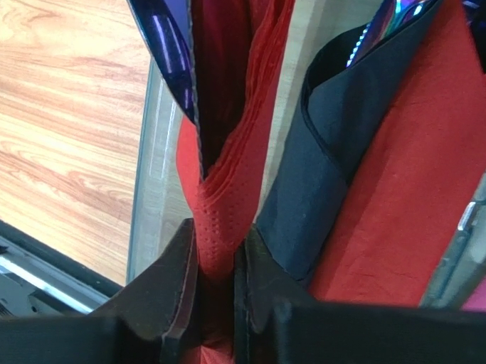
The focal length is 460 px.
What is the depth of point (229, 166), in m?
0.11
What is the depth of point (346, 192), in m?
0.20
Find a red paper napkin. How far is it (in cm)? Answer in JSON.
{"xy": [437, 138], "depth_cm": 18.2}
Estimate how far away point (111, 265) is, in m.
0.35
